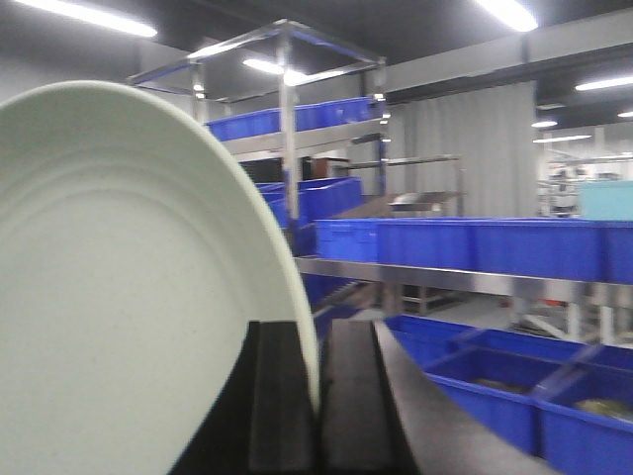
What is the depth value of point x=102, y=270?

I'd say 179 mm.

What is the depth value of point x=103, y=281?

I'd say 179 mm.

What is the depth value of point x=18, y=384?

I'd say 186 mm.

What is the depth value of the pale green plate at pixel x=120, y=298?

I'd say 177 mm.

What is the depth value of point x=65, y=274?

I'd say 184 mm.

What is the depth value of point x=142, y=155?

I'd say 163 mm.

